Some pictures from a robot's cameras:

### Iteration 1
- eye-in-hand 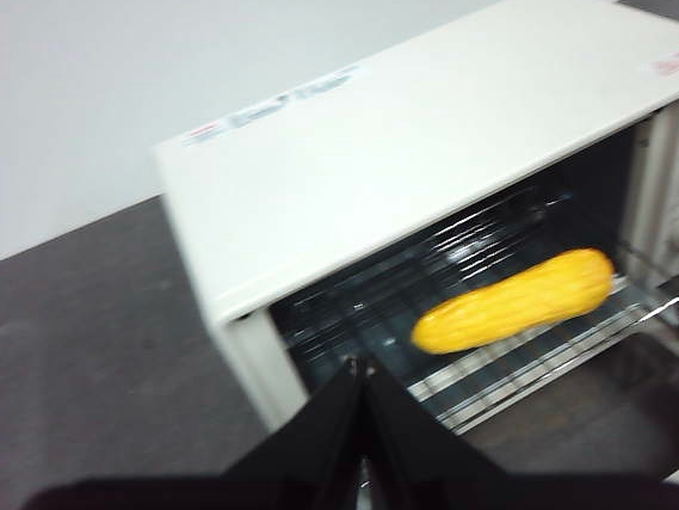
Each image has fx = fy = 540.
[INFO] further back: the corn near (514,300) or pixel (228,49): pixel (228,49)

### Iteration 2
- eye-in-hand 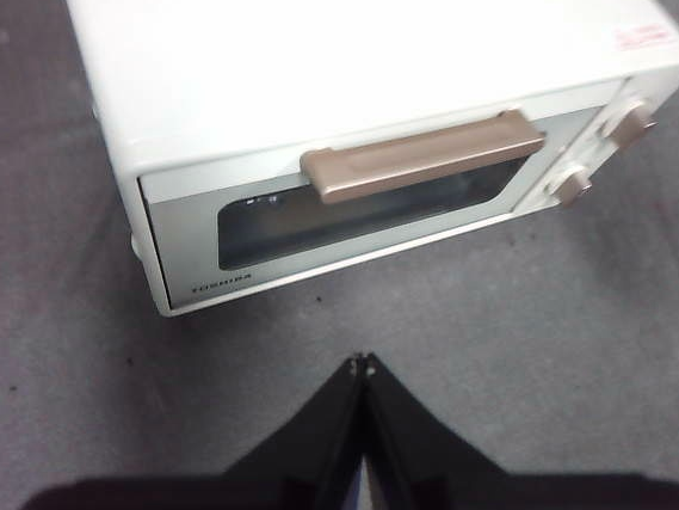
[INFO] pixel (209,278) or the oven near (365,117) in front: oven near (365,117)
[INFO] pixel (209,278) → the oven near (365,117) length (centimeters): 15.9
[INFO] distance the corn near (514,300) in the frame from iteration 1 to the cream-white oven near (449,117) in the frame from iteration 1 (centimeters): 12.2

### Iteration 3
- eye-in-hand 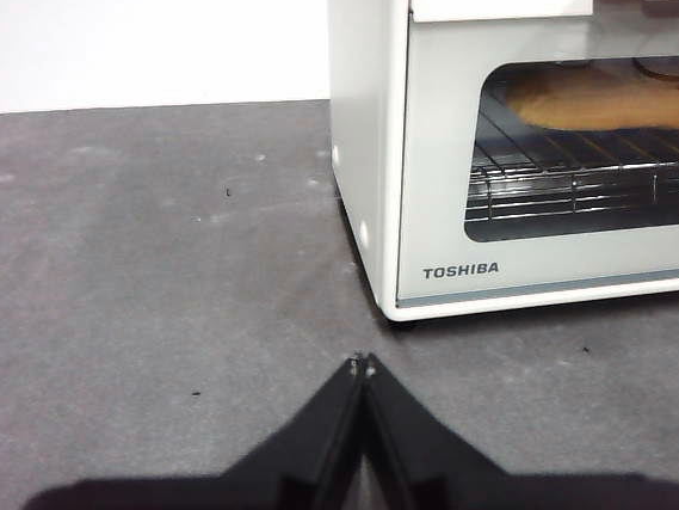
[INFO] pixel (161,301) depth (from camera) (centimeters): 35.0
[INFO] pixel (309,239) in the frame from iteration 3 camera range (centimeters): 41.1
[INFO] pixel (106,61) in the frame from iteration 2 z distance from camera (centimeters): 25.5
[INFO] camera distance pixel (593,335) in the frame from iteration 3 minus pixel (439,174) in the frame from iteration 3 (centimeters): 6.4
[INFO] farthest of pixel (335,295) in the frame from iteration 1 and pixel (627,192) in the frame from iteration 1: pixel (335,295) in the frame from iteration 1
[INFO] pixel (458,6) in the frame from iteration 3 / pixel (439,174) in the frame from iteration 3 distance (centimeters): 7.1
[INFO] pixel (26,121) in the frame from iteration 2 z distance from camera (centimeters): 46.7
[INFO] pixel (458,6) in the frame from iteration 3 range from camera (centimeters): 20.6
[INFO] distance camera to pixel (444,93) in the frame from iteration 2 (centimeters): 28.1
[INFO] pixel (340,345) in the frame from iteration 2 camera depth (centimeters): 42.3
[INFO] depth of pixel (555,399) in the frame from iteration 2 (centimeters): 43.2
